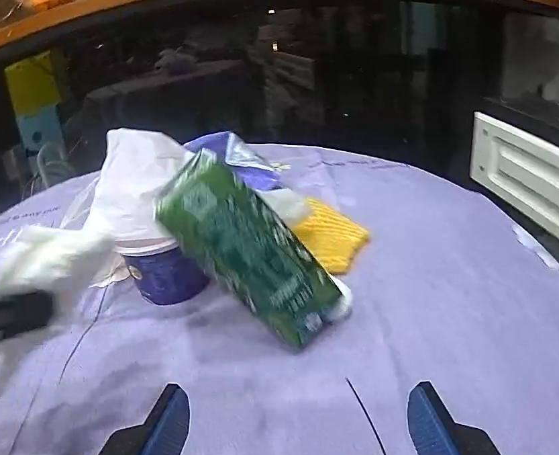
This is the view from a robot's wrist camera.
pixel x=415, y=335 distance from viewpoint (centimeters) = 24
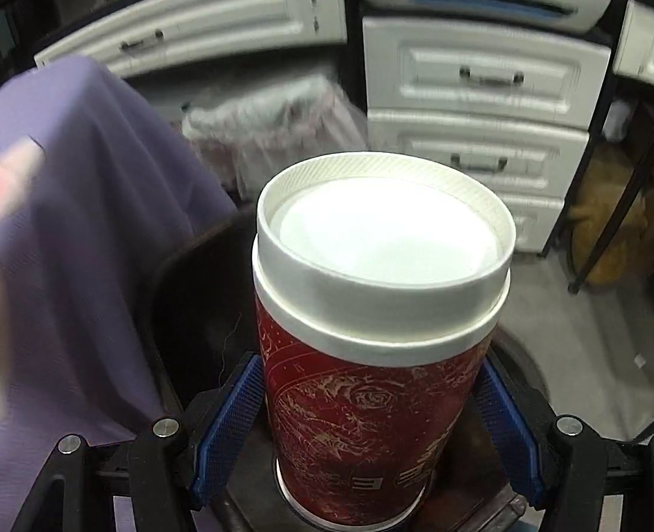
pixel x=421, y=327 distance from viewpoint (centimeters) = 7
